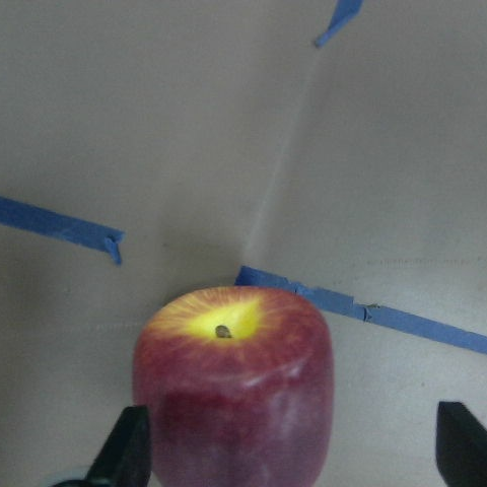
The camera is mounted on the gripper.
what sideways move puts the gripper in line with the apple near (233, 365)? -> 1.9cm left
